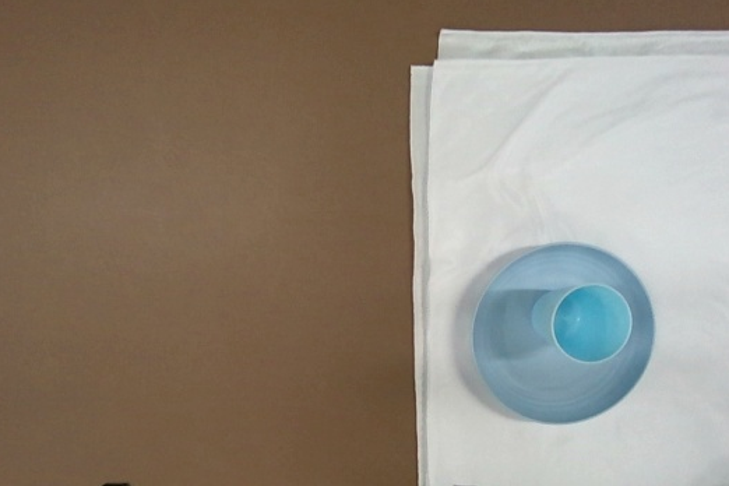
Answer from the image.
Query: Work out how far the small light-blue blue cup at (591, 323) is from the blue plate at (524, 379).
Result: 3.7 inches
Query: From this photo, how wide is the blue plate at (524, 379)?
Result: 8.3 inches
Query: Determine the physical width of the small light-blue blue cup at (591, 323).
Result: 3.7 inches
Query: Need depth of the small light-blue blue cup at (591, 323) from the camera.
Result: 21.9 inches
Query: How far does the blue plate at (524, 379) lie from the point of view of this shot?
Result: 23.6 inches
